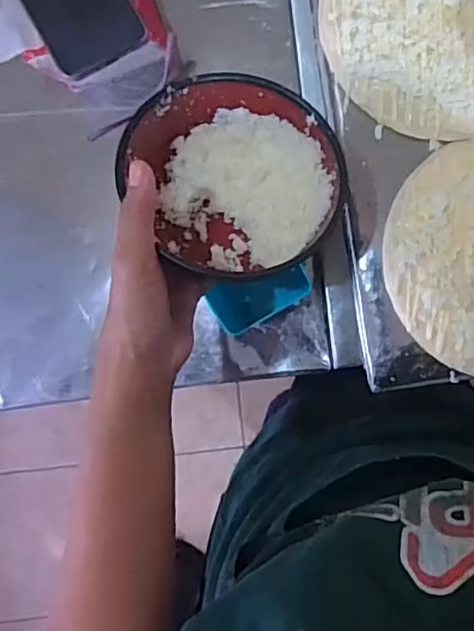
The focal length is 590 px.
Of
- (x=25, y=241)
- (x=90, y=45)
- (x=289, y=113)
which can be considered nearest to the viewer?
(x=289, y=113)

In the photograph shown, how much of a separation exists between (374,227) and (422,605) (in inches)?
11.76

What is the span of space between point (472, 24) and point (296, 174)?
195 mm

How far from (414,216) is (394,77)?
0.364 feet

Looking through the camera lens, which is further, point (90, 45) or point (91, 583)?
point (90, 45)

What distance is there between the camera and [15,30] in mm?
504

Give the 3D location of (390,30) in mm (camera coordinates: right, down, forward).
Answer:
(122, -228, 440)

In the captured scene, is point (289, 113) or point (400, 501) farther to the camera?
point (289, 113)

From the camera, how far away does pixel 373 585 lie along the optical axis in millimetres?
252

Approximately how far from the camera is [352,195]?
47.7cm

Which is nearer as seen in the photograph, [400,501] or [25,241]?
[400,501]

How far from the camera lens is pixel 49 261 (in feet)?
2.022

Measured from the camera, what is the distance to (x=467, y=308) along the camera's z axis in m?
0.447

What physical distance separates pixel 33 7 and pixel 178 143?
0.190 metres

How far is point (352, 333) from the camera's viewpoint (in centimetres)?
51.6

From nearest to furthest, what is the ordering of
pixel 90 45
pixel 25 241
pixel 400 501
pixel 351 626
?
pixel 351 626, pixel 400 501, pixel 90 45, pixel 25 241

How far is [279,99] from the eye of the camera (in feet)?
1.310

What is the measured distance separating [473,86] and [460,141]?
0.045 metres

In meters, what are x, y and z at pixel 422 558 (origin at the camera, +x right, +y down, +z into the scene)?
(0.086, 0.110, 0.272)

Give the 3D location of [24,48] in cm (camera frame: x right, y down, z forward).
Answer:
(-17.1, -22.2, 50.5)

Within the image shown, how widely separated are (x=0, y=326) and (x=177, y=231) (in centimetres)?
26.0

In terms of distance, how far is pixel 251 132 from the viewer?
1.400ft

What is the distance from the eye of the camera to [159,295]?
1.189ft
